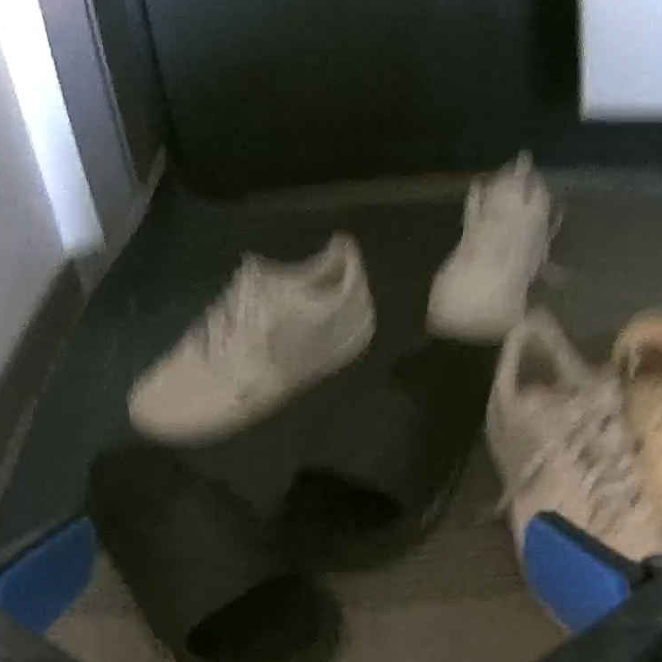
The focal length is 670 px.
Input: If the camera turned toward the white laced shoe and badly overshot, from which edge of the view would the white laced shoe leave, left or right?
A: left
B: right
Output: A
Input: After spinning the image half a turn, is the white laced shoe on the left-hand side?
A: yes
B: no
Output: A
